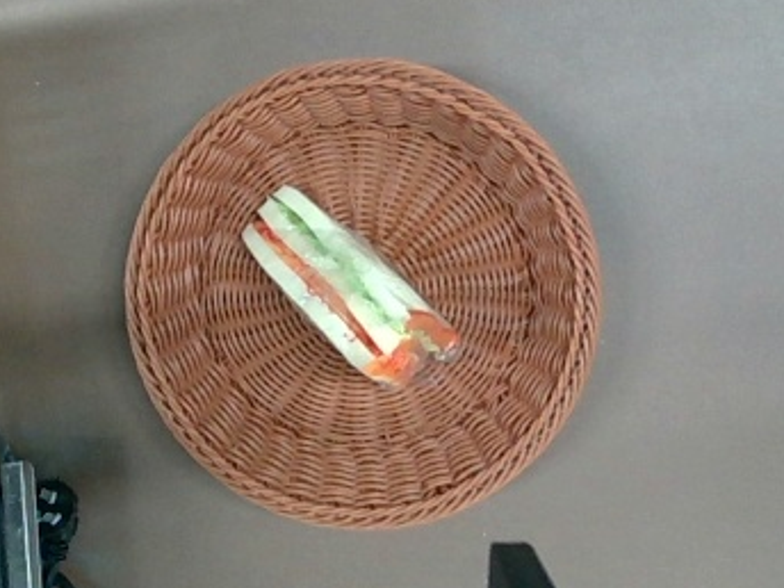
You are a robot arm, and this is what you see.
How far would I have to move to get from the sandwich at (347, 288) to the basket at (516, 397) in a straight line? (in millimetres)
about 149 millimetres
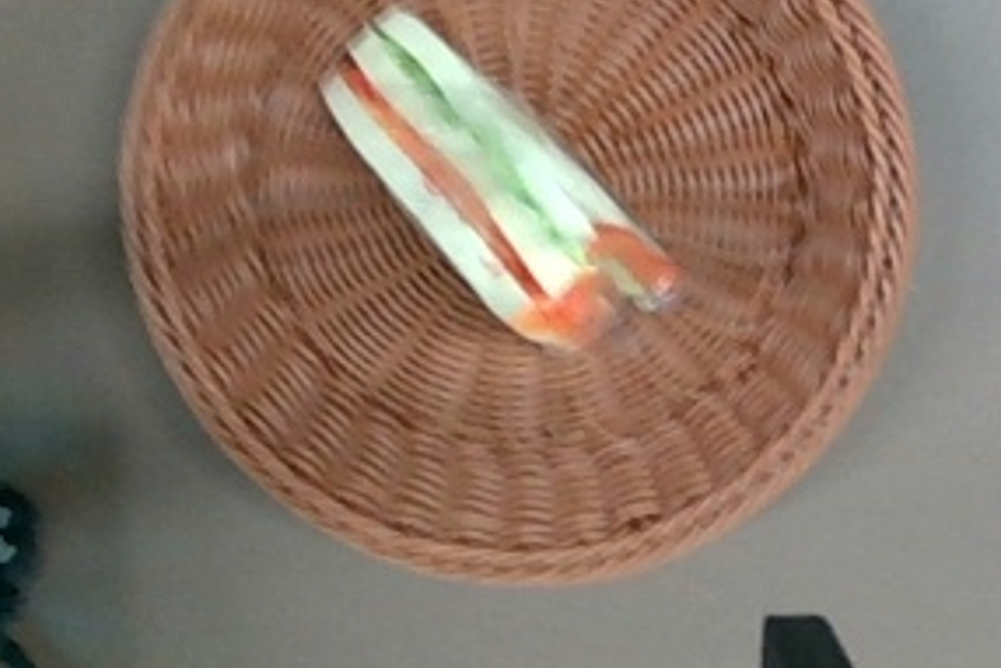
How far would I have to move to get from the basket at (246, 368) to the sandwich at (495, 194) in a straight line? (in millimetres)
about 150 millimetres
